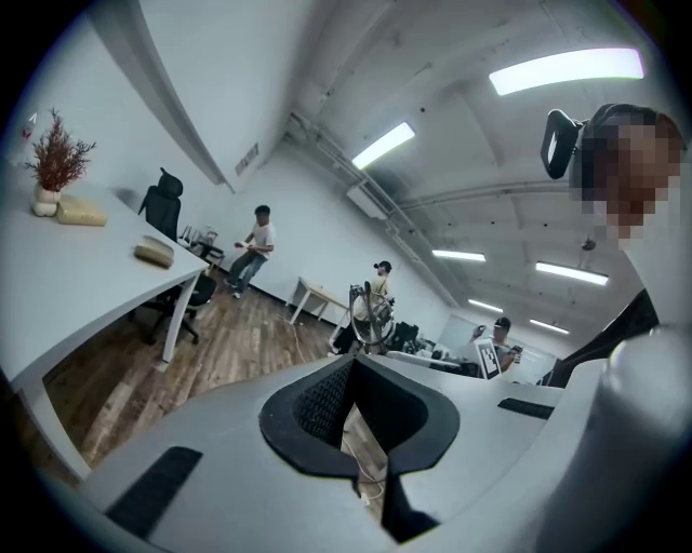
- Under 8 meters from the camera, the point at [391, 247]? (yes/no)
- yes
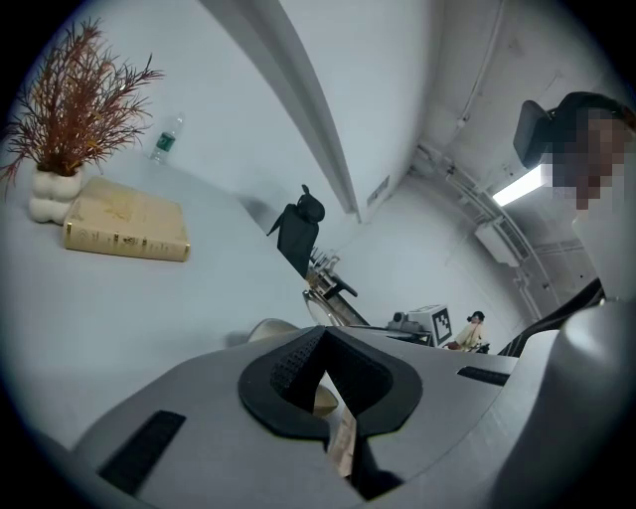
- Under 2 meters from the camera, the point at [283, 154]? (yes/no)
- yes
